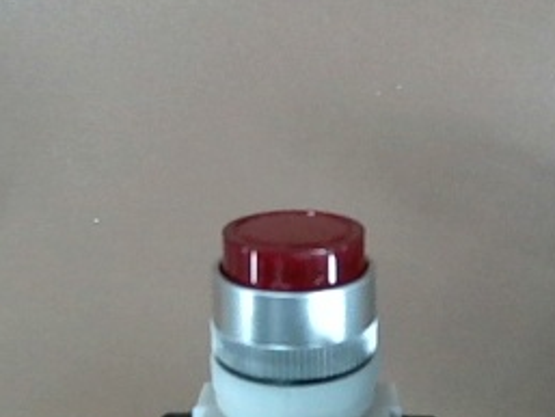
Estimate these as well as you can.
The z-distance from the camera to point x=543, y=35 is 36.2 cm.
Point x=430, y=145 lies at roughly 37.5 cm from the camera.
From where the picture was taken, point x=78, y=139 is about 37.5 cm away.
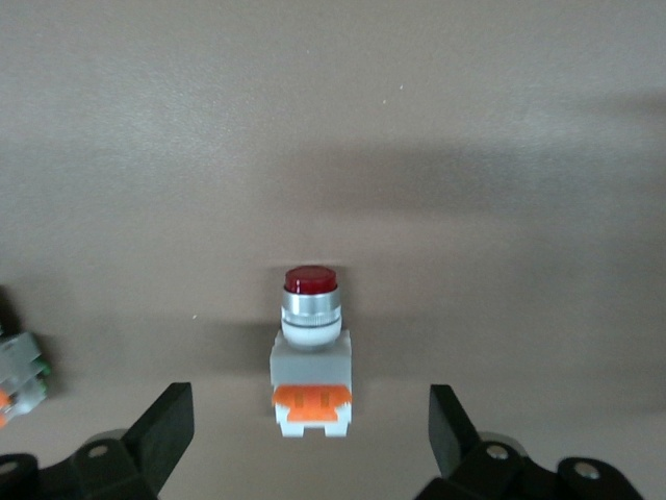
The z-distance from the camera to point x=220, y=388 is 21.4 cm.
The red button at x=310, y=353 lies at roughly 18.3 cm from the camera.
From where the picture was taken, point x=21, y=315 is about 19.9 cm away.
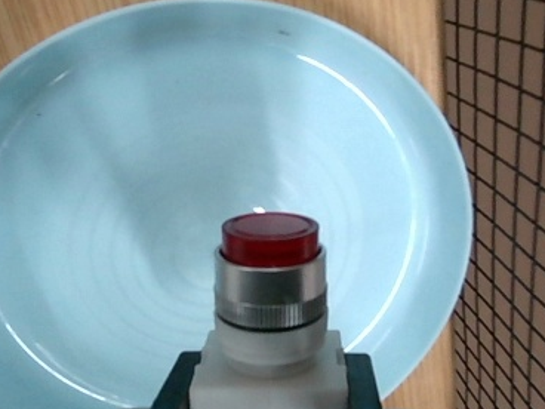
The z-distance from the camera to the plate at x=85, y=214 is 20.1 cm.
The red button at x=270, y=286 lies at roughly 12.8 cm from the camera.
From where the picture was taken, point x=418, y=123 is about 19.1 cm away.
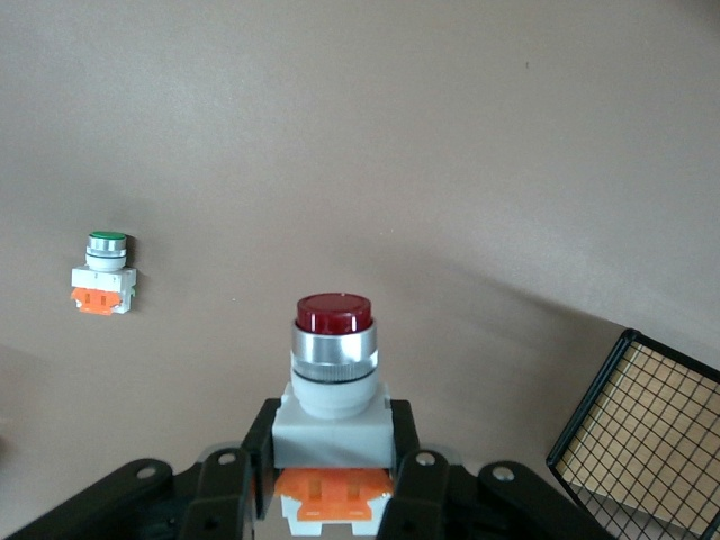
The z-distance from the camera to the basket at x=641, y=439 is 35.8 cm.
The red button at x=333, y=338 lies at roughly 12.8 cm from the camera.
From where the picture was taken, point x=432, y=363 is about 40.2 cm away.
